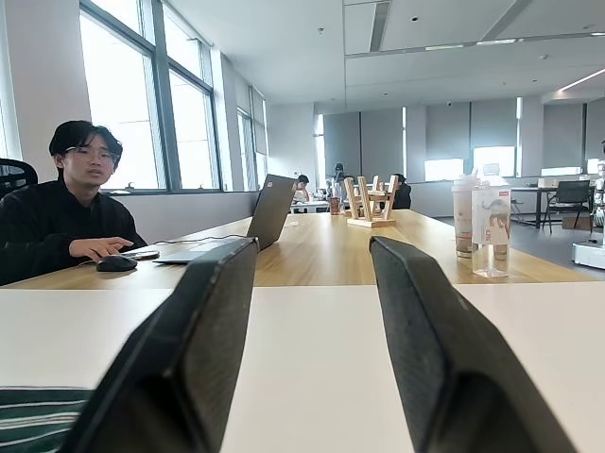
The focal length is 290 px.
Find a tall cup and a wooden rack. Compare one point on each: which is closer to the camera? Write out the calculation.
Tall cup: at (464, 214), depth ≈ 63.0 cm
Wooden rack: at (370, 203), depth ≈ 133.7 cm
Compare the depths: 63.0 < 133.7
Answer: tall cup
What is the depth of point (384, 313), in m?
0.090
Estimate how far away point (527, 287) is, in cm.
45.0
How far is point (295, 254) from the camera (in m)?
0.892
